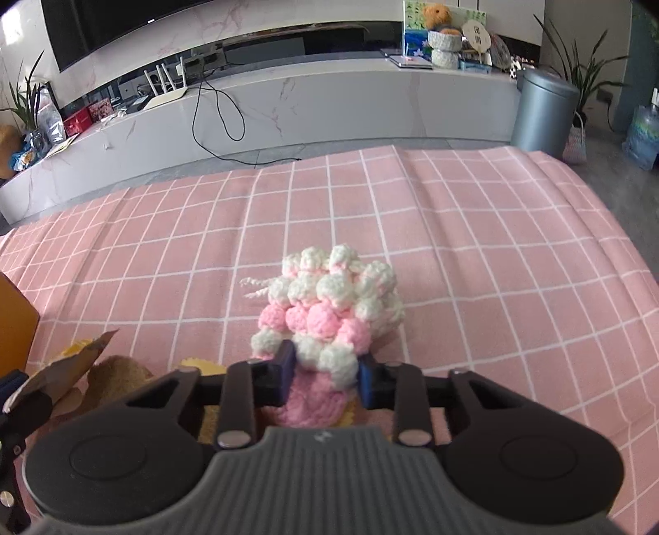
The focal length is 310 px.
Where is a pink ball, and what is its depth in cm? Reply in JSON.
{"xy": [353, 331], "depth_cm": 12.4}
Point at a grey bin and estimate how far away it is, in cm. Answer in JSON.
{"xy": [547, 103], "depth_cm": 77.5}
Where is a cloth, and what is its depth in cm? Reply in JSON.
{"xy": [522, 284], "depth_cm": 19.7}
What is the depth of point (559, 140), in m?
0.86
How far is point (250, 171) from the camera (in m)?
0.32
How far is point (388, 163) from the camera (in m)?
0.30
